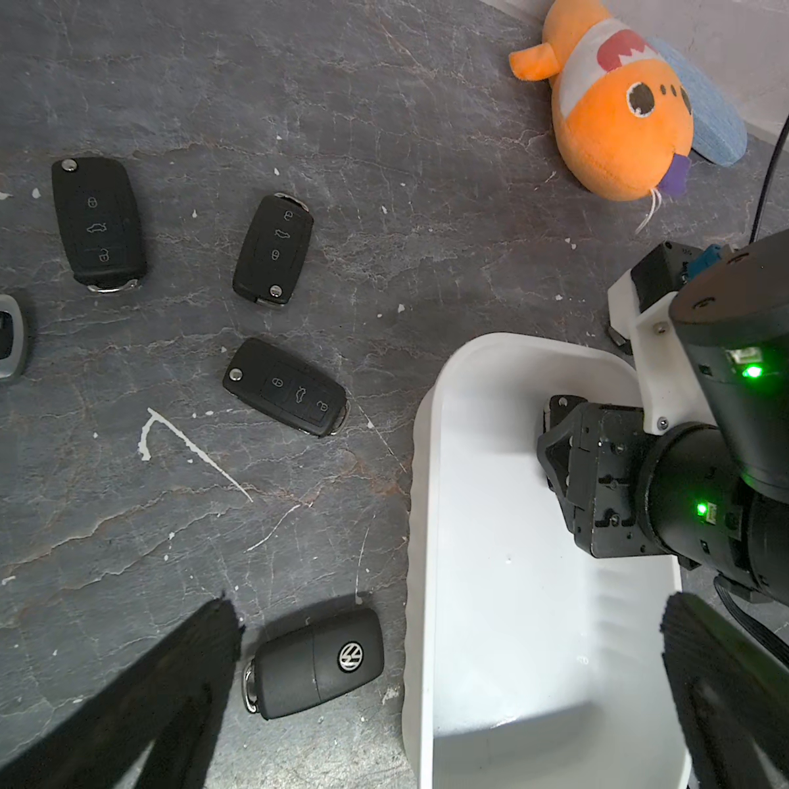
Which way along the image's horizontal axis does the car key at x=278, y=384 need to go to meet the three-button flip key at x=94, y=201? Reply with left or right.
Left

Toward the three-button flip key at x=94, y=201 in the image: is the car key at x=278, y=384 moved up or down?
Up

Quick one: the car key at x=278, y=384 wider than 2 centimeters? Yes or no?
Yes

